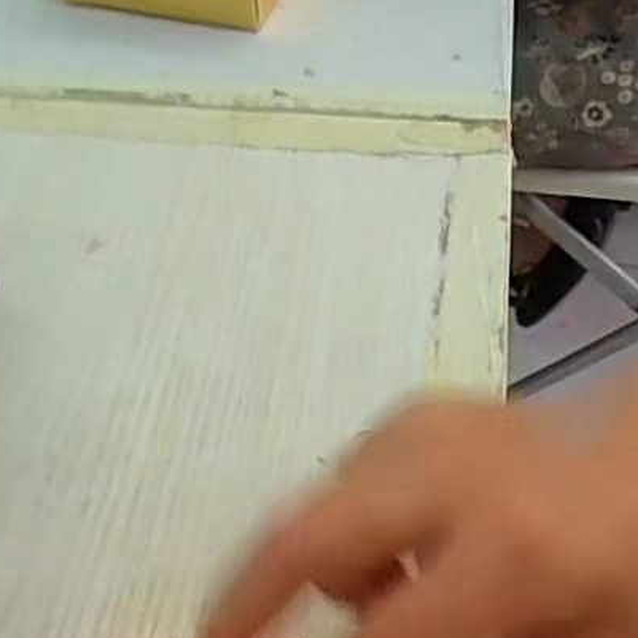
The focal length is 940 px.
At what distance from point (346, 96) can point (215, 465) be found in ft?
0.624

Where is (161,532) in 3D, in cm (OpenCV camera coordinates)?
(-5.0, 6.7, 30.1)

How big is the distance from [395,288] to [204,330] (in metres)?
0.073

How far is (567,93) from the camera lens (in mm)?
744

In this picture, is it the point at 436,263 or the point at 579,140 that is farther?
the point at 579,140

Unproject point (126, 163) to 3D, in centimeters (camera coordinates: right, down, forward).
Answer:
(-8.5, -6.9, 40.8)

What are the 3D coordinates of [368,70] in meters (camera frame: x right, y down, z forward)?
(0.023, -0.116, 0.434)

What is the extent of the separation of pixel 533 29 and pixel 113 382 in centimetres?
54.4

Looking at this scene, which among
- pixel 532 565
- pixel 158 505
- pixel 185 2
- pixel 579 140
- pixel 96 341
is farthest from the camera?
pixel 579 140

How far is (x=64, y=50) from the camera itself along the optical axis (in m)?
0.456

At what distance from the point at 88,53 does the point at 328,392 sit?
23.2cm

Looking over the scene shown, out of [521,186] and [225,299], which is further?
[521,186]

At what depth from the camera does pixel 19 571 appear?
0.296 metres

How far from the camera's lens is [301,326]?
34.7 cm

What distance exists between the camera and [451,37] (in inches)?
17.59

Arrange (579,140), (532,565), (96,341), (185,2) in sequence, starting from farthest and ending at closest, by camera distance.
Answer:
1. (579,140)
2. (185,2)
3. (96,341)
4. (532,565)

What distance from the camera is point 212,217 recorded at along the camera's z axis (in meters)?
0.381

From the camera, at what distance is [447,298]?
354 mm

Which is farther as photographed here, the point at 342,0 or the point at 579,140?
the point at 579,140

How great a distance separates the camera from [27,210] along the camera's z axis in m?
0.395

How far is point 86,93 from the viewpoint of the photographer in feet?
1.429

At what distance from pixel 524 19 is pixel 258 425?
1.791 feet

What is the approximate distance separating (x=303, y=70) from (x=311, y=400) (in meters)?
0.180
